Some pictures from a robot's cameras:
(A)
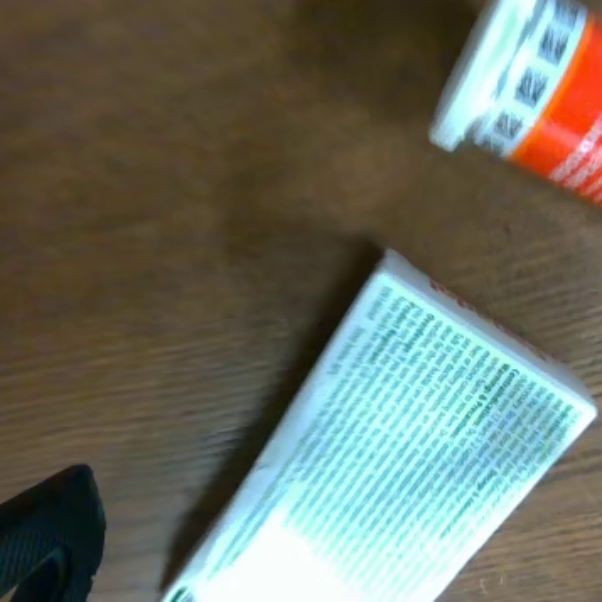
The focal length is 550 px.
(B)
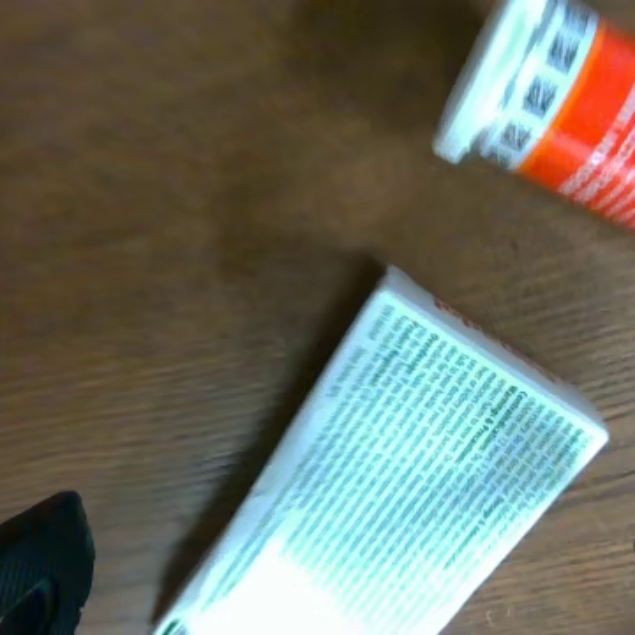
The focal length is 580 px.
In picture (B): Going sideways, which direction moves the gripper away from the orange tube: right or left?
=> left
